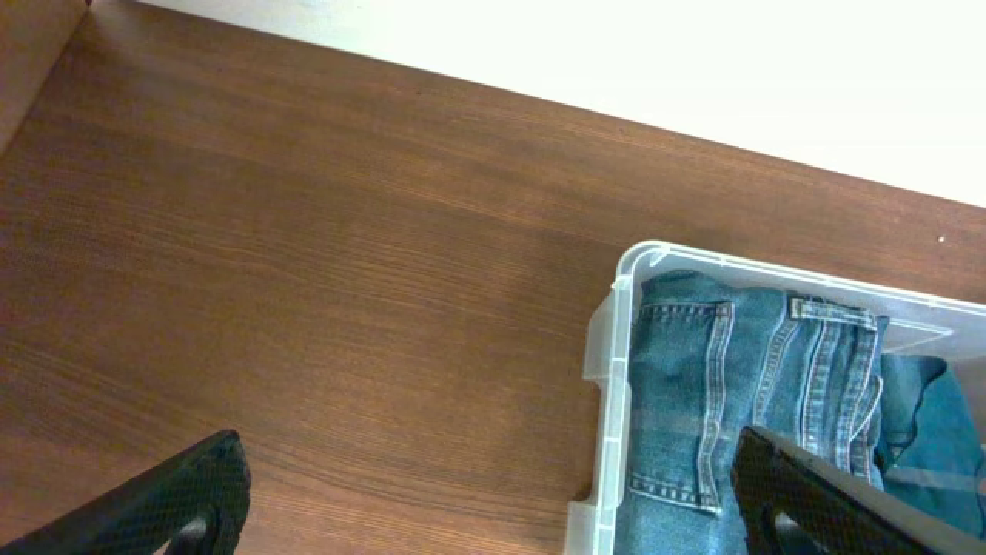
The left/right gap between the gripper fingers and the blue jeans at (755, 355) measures 7.3 in to the right.
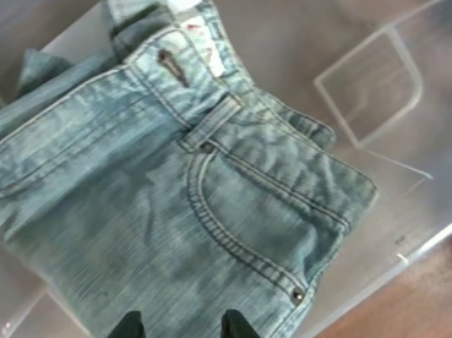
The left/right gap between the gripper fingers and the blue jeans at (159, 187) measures 0.7 in to the left.
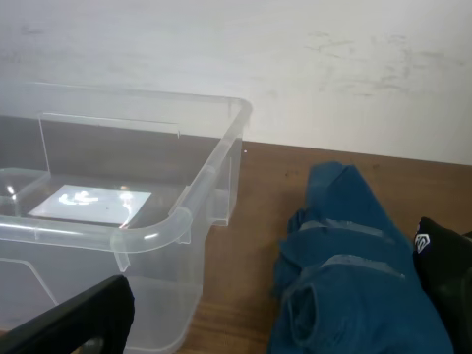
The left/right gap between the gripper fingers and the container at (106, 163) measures 10.1 in to the left.
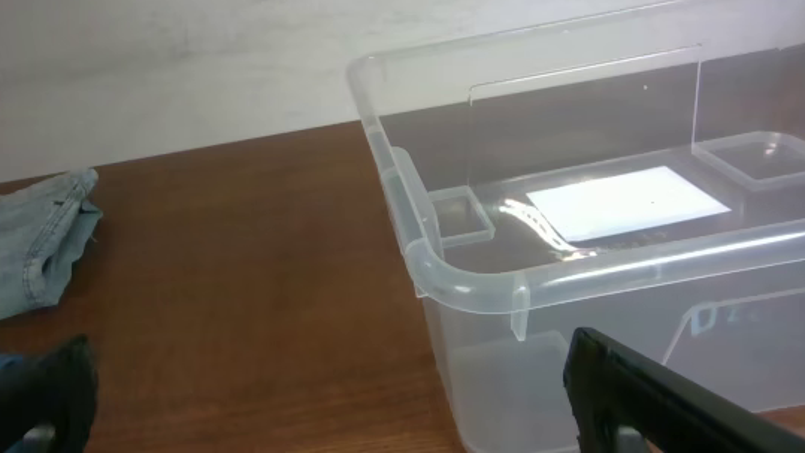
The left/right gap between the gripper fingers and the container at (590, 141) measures 9.0 in to the right.
